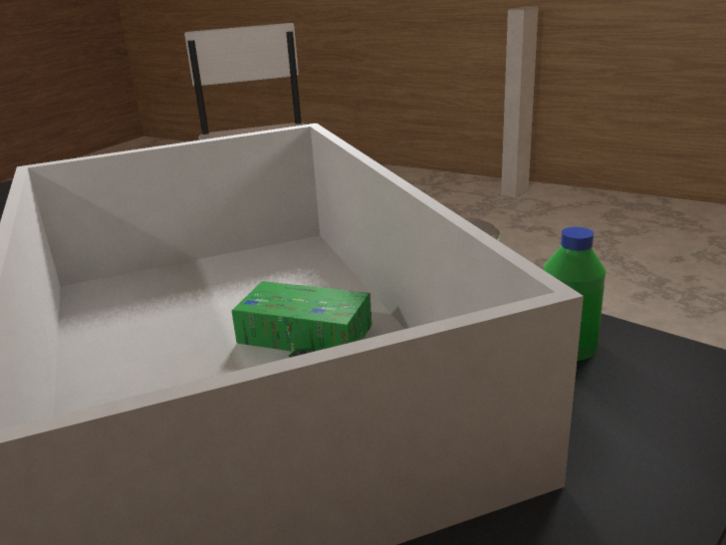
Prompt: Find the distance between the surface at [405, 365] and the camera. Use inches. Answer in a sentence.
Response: From the look of it, the surface at [405, 365] is 17.0 in from the camera.

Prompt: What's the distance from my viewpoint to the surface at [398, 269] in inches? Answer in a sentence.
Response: From the look of it, the surface at [398, 269] is 29.3 in from the camera.

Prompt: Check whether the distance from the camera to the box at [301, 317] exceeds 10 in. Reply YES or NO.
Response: YES

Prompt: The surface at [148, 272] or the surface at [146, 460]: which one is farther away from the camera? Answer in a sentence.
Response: Measured from the camera, the farther of the surface at [148, 272] and the surface at [146, 460] is the surface at [148, 272].

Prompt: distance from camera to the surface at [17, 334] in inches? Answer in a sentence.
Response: The distance between the camera and the surface at [17, 334] comes out to 22.2 in.

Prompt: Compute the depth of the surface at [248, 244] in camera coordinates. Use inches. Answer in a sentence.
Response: In this image, the depth of the surface at [248, 244] is roughly 39.1 in.

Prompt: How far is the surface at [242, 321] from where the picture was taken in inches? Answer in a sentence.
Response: Seen from the camera, the surface at [242, 321] lies at a depth of 29.0 in.

